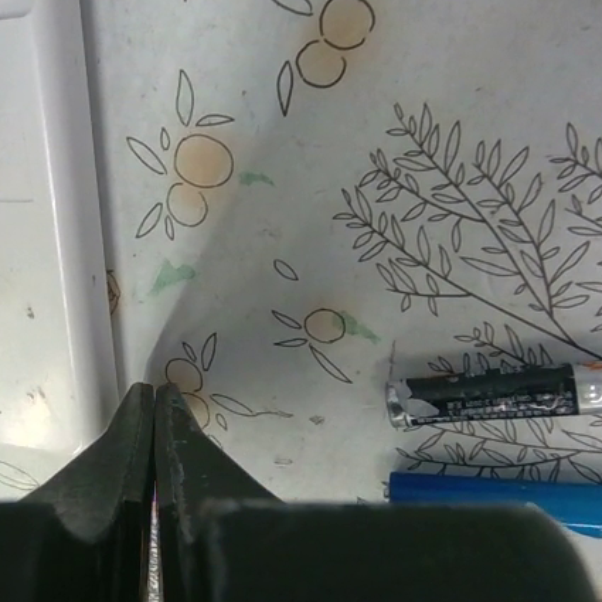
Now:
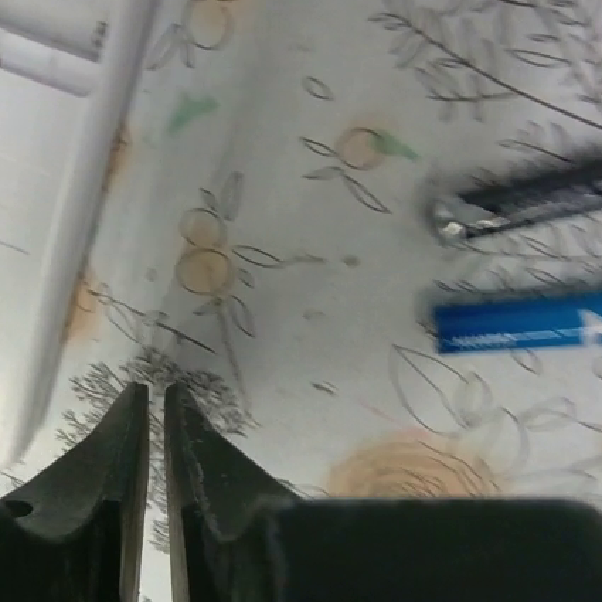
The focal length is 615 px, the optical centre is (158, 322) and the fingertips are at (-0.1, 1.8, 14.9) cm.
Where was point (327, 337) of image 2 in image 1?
[296, 481]
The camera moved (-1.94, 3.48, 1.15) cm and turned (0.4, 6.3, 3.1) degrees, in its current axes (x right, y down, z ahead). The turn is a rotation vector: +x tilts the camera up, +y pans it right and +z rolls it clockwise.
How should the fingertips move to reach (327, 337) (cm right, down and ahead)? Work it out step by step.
In image 1: (296, 481)
Lens distortion: small
With the camera's turn undone = (296, 481) rotated by (-0.4, -6.3, -3.1) degrees = (235, 477)
Disparity in y = 477 - 337 = 140 px
Pixels from centre = 477 - 322 = 155 px
Depth = (focal length · move down - pixels from centre · move ahead) / disparity = (615 · 3.48 - 155 · 1.15) / 140 = (2140.2 - 178.25) / 140 = 1961.95 / 140 = 14.0 cm
Right of the camera = (x - centre x) · depth / focal length = (327 - 158) · 14.0 / 615 = 3.8 cm
Down from the camera = (y - centre y) · depth / focal length = (337 - 322) · 14.0 / 615 = 0.3 cm
From the fingertips = (right, down, depth) - fingertips = (3.8, 0.3, 14.0) - (-0.1, 1.8, 14.9) = (3.9, -1.5, -0.9) cm
Between the fingers? maybe
